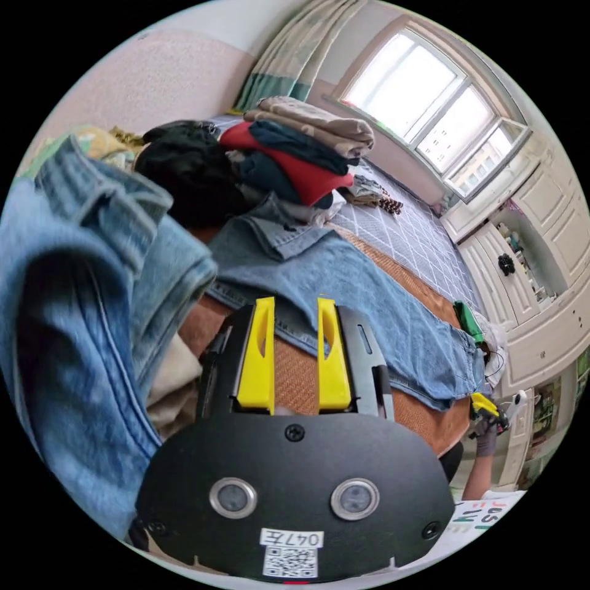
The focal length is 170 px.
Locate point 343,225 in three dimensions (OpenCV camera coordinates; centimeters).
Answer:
(25.7, -41.6, 89.0)

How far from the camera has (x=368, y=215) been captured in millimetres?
1160

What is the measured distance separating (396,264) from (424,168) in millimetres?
3527

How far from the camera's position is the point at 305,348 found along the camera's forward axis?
47.9cm

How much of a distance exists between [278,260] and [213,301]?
262mm

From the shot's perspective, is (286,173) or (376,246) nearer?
(286,173)

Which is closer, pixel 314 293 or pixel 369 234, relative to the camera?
pixel 314 293

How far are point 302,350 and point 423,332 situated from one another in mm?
772

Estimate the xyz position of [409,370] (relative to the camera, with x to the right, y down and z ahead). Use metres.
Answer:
(0.485, 0.301, 0.620)

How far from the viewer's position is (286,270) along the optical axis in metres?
0.58

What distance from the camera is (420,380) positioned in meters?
0.62

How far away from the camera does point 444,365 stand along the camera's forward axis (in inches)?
30.62

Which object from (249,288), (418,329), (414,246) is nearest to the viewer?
(249,288)

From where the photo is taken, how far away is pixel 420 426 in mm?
525

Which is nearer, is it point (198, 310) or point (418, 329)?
point (198, 310)

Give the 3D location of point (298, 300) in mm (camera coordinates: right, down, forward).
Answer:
(6, -2, 543)

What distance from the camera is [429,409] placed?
1.905 ft

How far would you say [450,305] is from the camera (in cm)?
124.8

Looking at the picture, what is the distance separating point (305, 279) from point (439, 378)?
2.975 feet

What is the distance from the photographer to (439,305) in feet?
3.63

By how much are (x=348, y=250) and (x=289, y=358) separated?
57.1cm

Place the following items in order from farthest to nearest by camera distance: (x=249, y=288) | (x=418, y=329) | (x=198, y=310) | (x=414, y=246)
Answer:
(x=414, y=246), (x=418, y=329), (x=249, y=288), (x=198, y=310)

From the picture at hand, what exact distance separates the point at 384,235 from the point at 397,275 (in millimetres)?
377
